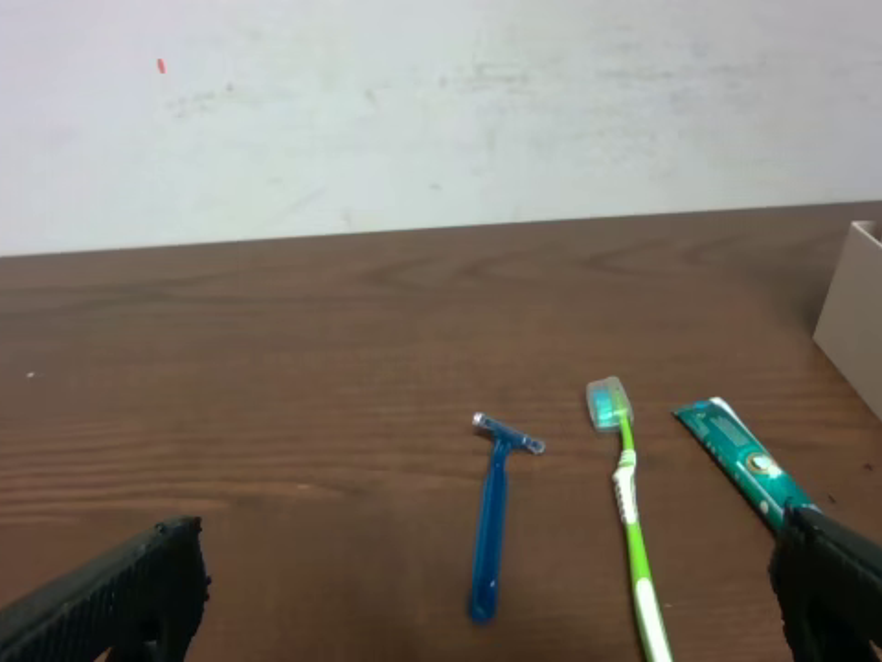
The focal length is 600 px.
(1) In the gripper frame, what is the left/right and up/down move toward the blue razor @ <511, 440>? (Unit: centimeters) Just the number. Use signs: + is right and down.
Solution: [2.1, 13.8]
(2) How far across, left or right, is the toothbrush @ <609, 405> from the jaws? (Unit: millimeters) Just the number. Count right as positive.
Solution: 80
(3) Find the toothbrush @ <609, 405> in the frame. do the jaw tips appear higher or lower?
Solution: Lower.
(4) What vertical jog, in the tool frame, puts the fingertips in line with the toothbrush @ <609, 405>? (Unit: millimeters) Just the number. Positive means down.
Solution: 125
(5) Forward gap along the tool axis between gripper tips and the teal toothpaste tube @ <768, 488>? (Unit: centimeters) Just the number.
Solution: 16.2
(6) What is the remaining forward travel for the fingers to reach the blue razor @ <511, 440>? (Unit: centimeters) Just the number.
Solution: 21.5
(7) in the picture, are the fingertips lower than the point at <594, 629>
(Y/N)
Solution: N.
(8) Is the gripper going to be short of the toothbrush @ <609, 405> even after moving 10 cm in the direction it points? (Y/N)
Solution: Y.
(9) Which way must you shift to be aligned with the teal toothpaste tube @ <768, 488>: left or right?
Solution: right
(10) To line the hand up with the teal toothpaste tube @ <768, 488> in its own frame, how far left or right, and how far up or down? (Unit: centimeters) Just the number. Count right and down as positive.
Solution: [14.7, 12.8]
